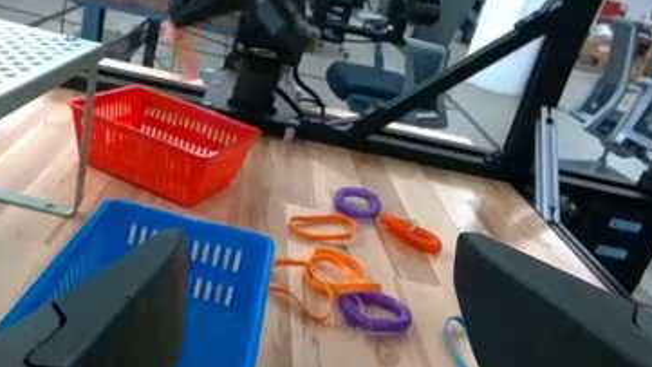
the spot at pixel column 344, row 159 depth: 621 mm
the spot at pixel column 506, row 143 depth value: 769 mm
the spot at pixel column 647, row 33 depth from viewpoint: 2887 mm
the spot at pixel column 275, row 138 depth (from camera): 629 mm
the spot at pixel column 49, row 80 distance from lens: 326 mm
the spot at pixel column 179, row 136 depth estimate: 562 mm
